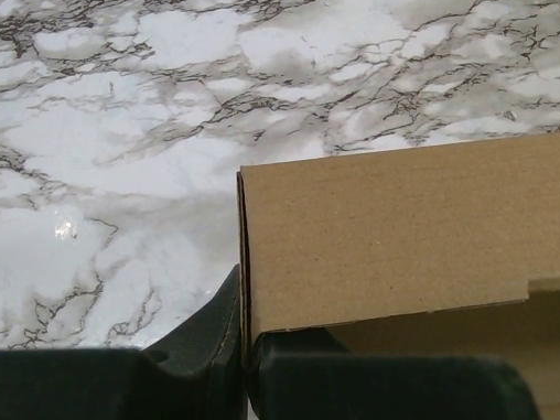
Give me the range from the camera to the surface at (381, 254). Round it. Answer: It's about 9 cm away.
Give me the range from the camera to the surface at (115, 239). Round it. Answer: It's about 20 cm away.
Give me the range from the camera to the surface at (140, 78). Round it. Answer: It's about 23 cm away.
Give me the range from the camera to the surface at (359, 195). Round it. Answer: It's about 10 cm away.
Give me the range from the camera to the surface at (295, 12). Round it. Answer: It's about 25 cm away.
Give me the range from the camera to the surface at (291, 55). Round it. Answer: It's about 24 cm away.
